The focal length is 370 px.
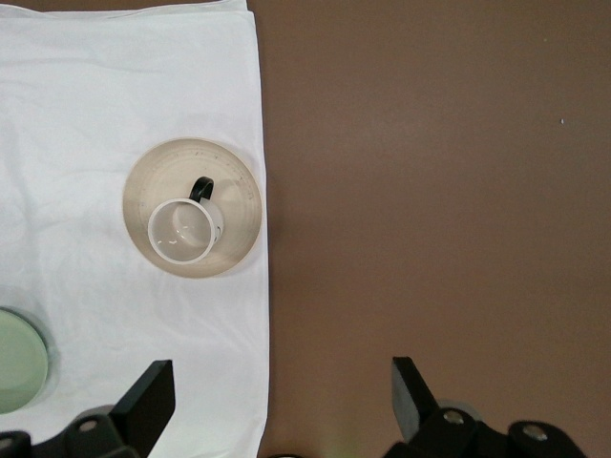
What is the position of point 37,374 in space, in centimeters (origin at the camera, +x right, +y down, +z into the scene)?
(-48.0, 25.6, 65.0)

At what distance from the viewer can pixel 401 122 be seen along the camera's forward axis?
0.588 metres

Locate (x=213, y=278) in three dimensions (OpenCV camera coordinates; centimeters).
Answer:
(-16.0, 8.1, 62.5)

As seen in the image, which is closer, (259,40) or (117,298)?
(259,40)

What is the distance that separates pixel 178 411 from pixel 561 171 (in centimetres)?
77.9

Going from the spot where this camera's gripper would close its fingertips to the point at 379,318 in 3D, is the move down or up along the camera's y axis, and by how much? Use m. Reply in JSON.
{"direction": "down", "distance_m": 0.092}

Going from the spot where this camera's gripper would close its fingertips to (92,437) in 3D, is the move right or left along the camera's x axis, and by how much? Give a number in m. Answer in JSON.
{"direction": "left", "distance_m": 0.047}

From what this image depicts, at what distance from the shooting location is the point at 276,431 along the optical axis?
67.5 centimetres

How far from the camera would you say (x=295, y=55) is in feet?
1.887

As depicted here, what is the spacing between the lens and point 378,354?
649 millimetres

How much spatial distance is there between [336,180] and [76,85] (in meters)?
0.441

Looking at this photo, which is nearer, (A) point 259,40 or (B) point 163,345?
(A) point 259,40

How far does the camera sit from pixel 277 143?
1.956ft

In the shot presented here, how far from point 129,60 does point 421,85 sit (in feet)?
1.510

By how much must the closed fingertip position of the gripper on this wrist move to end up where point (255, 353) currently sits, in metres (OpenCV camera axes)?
(-0.081, 0.156, 0.483)

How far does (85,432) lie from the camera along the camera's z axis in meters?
0.100

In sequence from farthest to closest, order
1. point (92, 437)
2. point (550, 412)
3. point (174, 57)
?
point (550, 412) → point (174, 57) → point (92, 437)

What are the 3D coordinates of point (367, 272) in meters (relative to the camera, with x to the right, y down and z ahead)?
(0.100, 0.071, 0.626)

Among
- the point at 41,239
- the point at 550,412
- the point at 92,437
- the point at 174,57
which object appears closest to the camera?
the point at 92,437

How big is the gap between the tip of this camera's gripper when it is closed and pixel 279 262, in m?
0.464

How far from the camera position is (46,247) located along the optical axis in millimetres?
623

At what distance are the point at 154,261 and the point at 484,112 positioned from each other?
587 millimetres

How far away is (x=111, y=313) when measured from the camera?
63.9 centimetres

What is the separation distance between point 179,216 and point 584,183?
0.665 m

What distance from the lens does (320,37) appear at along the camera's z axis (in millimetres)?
570

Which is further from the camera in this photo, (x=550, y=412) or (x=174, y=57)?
(x=550, y=412)

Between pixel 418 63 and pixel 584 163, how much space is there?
0.316 metres
